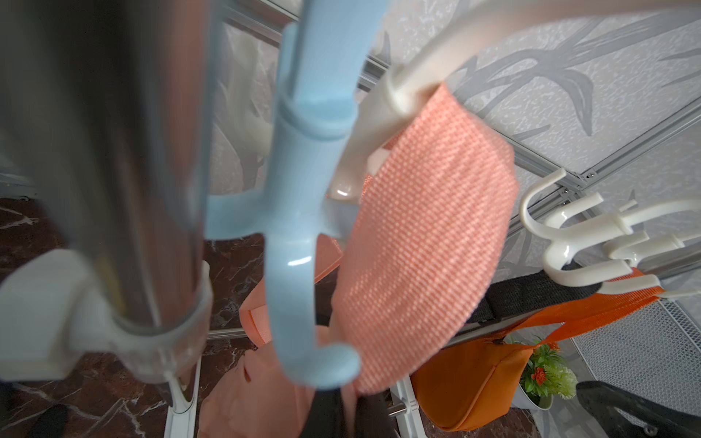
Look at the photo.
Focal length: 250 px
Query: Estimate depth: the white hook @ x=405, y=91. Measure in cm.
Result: 6 centimetres.
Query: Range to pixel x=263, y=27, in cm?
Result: 28 centimetres.
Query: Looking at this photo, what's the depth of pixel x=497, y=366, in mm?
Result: 344 millimetres.
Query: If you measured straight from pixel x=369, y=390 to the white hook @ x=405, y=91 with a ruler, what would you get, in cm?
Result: 7 centimetres.
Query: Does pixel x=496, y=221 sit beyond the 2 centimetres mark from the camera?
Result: Yes.
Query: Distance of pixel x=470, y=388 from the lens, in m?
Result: 0.38 metres.
